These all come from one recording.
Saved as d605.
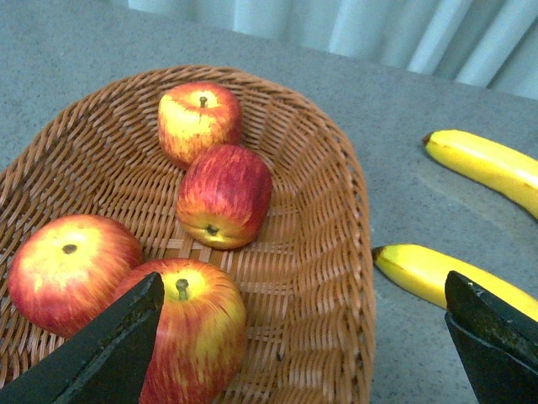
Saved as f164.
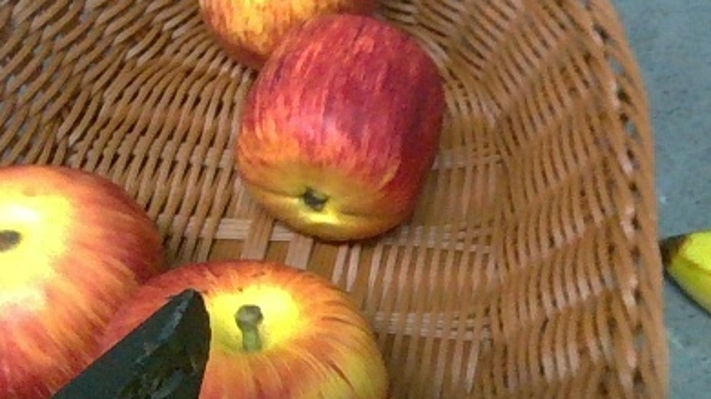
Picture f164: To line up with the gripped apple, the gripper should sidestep left.
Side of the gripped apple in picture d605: left.
